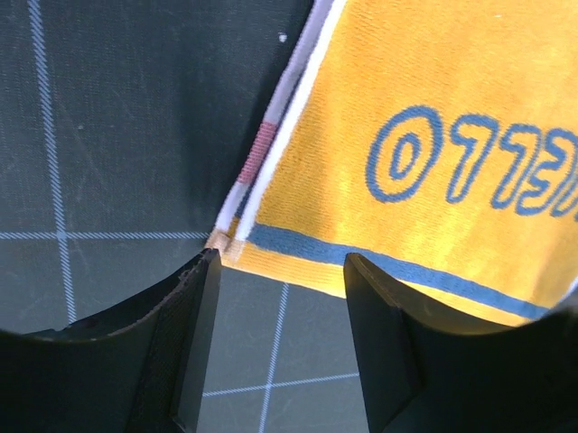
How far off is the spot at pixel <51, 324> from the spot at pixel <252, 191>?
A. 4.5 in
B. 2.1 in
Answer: A.
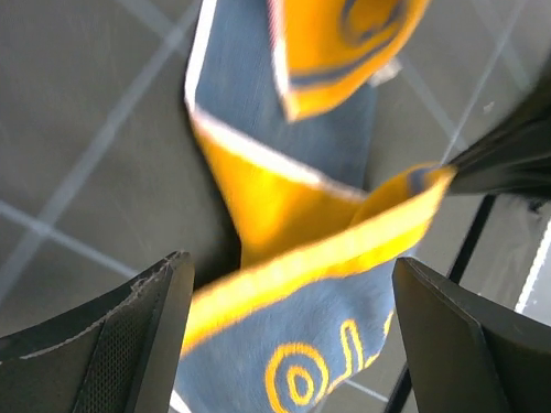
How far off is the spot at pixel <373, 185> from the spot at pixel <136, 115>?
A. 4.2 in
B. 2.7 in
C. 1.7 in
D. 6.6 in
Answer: D.
